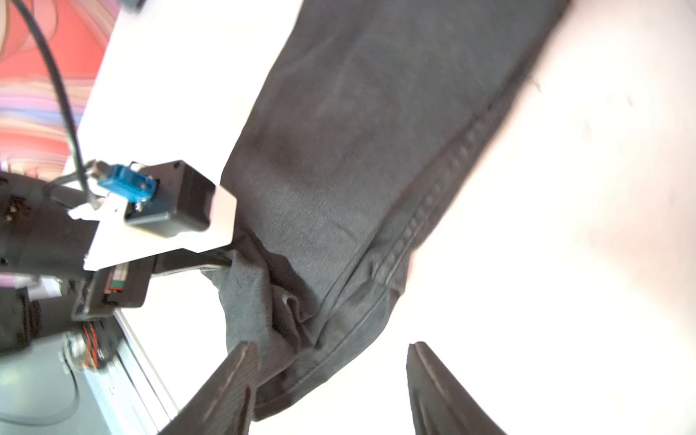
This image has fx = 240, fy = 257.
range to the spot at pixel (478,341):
18.6 centimeters
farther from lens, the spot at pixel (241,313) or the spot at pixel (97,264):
The spot at pixel (241,313)
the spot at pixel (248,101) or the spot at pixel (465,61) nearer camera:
The spot at pixel (465,61)
